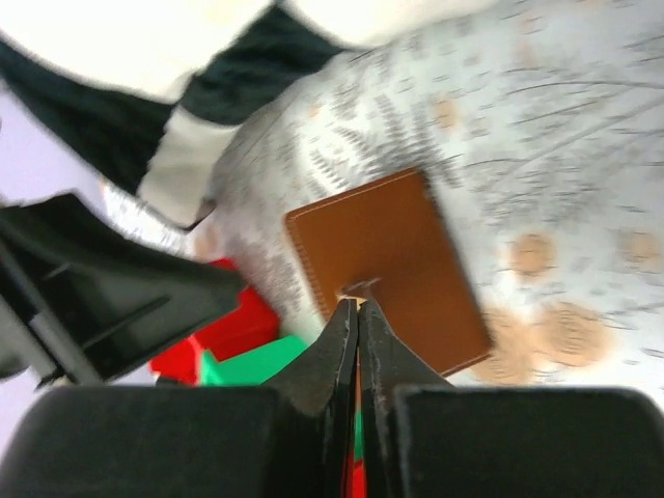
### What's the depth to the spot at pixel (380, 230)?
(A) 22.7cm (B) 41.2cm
A

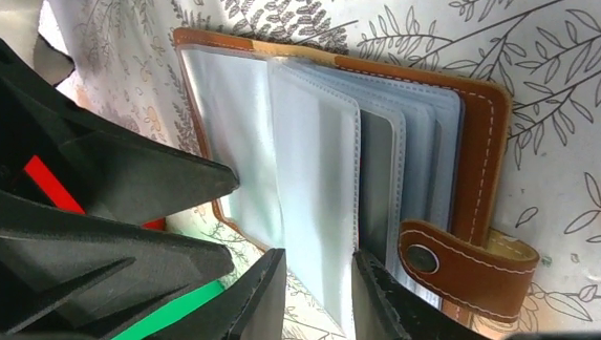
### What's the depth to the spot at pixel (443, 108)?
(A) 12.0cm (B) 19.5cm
A

